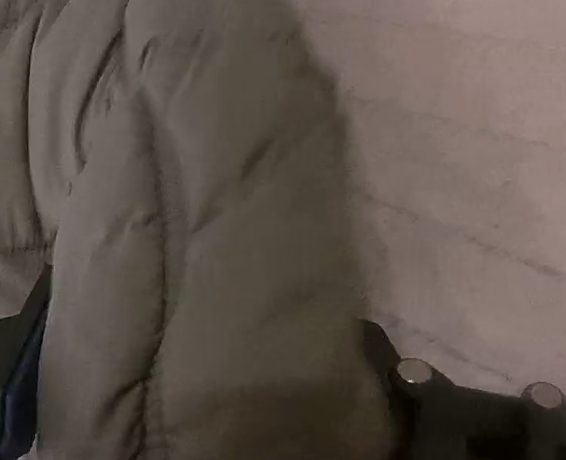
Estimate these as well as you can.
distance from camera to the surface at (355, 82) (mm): 177
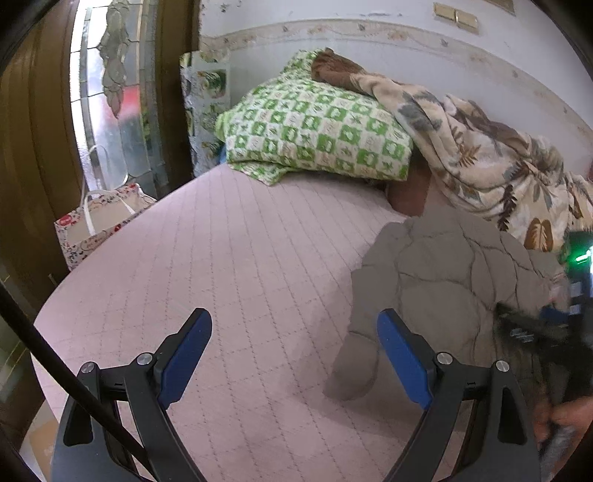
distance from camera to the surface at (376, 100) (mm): 446
